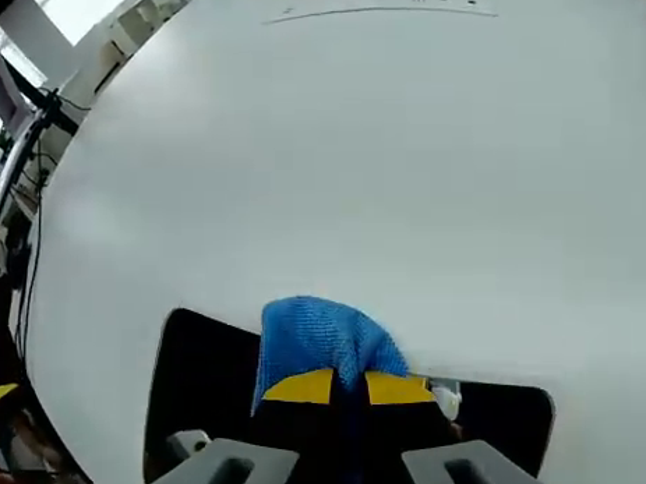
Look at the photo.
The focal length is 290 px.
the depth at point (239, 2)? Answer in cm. 39.3
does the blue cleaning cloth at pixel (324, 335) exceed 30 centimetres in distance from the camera No.
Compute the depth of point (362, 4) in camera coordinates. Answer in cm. 26.7
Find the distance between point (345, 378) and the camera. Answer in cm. 10.2
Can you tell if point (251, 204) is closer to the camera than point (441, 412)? No.
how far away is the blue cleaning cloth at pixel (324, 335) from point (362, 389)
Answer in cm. 2.7
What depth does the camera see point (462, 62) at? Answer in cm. 19.1
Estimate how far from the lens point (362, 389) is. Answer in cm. 9.7
